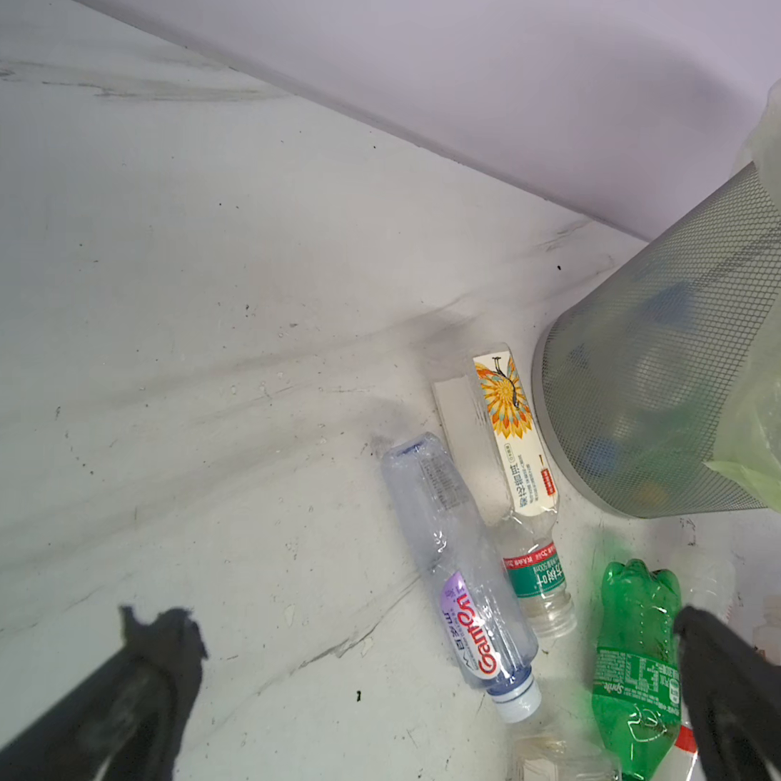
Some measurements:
Operator: left/right distance from the fingertips to the green bottle
A) left: 5.4 inches
B) right: 5.4 inches
Robot: B)
Operator: i need the depth for the green bottle
A) 35.9 inches
B) 22.0 inches
C) 13.5 inches
Robot: C)
